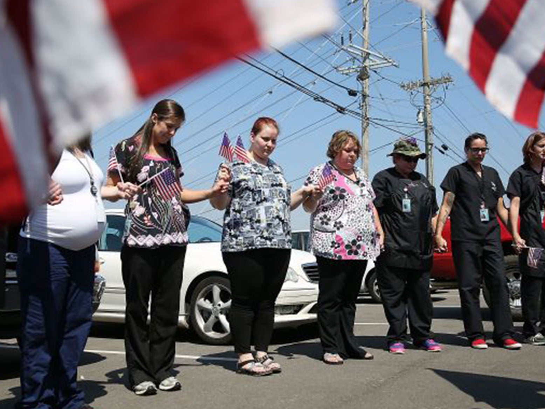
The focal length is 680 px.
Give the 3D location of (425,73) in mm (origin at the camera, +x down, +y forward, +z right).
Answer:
(-6801, 35254, 7955)

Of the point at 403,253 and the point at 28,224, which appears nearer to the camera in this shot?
the point at 28,224

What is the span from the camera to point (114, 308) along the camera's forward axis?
25.5ft

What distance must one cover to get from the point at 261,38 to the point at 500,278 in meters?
6.10

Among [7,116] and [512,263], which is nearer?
[7,116]

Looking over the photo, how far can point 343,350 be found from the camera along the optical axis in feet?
19.8

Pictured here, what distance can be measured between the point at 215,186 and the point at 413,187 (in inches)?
95.8

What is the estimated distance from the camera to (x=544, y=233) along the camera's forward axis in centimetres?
687

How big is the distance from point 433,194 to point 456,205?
0.99ft

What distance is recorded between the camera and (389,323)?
6479 millimetres

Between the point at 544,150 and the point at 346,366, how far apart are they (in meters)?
3.03

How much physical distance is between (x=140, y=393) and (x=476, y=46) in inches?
142

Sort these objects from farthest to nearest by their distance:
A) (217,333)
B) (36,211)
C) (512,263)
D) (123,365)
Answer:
1. (512,263)
2. (217,333)
3. (123,365)
4. (36,211)

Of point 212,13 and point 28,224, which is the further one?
point 28,224

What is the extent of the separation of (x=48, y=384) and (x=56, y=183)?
1.27 metres

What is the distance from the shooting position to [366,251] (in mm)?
6006

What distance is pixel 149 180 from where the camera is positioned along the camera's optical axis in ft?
15.6

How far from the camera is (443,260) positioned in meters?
13.2

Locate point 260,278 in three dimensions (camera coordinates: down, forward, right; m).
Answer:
(0.58, 5.38, -0.09)

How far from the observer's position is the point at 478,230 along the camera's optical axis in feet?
22.1

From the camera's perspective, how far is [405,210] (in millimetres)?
6544

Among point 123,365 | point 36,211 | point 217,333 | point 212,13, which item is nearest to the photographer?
point 212,13

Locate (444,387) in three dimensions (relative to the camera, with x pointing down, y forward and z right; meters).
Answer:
(1.26, 4.72, 1.18)
